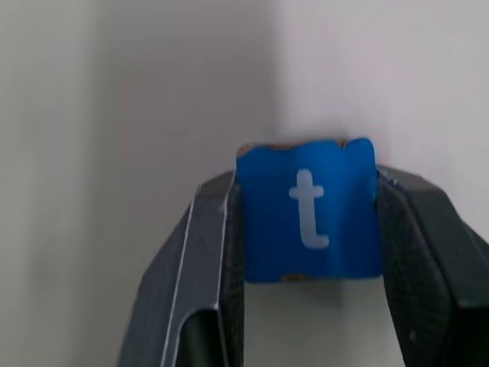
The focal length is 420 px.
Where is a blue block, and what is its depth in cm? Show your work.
Position in the image: (309, 193)
Edge pixels: (304, 144), (312, 277)
Size in pixels = sqrt((312 - 304)^2 + (277 - 144)^2) = 133 px
True size: about 3.0 cm
Distance = focal length * true size / size in pixels = 420 * 3.0 / 133 = 9.5 cm
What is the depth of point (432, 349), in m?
0.065
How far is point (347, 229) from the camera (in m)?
0.094
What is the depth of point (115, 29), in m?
0.115
